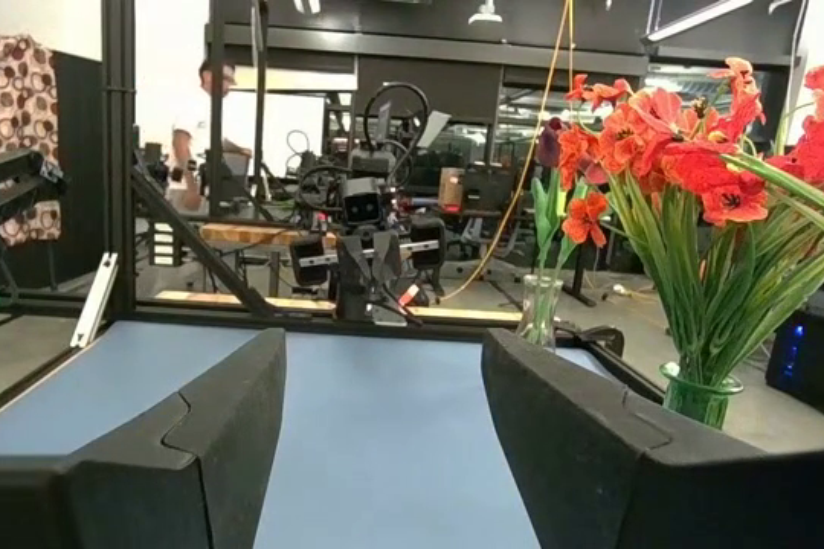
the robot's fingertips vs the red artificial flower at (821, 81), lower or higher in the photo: lower
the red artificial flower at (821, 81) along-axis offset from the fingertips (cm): 19.2
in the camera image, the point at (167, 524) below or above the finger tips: below
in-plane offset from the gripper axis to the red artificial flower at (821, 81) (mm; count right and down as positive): (+247, -57)
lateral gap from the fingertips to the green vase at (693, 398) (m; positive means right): +0.225
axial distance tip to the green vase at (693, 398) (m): 0.189
